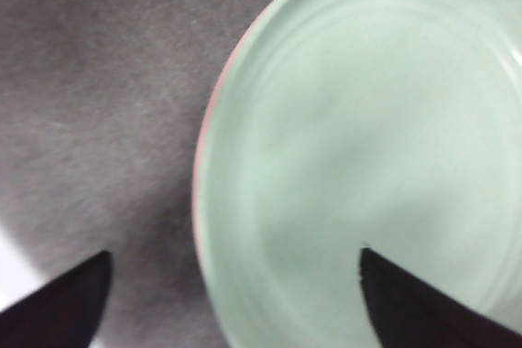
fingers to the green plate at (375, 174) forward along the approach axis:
7.8 cm
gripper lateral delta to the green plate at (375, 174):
Right: 6.6 cm
